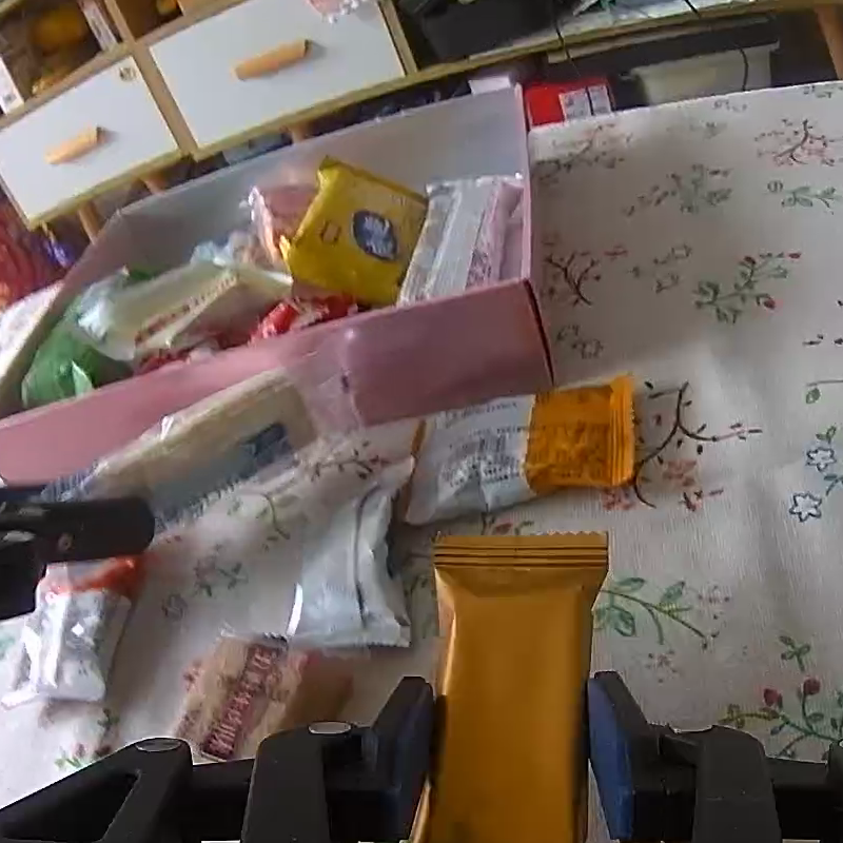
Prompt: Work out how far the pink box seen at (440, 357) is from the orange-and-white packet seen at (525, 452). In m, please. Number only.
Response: 0.048

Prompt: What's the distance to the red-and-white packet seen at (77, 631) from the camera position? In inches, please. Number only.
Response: 8.8

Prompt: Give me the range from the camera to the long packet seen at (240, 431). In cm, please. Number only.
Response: 22.6

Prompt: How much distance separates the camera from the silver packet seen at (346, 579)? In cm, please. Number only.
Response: 21.3

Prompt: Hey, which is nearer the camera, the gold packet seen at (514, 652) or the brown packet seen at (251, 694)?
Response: gold packet

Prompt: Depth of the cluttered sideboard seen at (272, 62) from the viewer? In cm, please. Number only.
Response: 94.1

